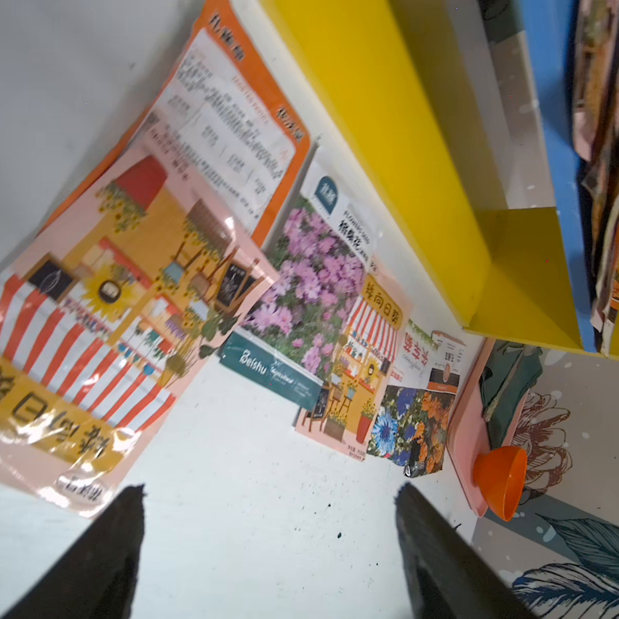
1. Lateral offset direction of the pink bag seen at (60, 342) relative to the TCP: left or right? Reply in plain English.
Pretty sure it's left.
2. how far forward must the claw go to be level with the pink bag seen at (60, 342)
Reply in plain English.
Looks like 8.1 cm.
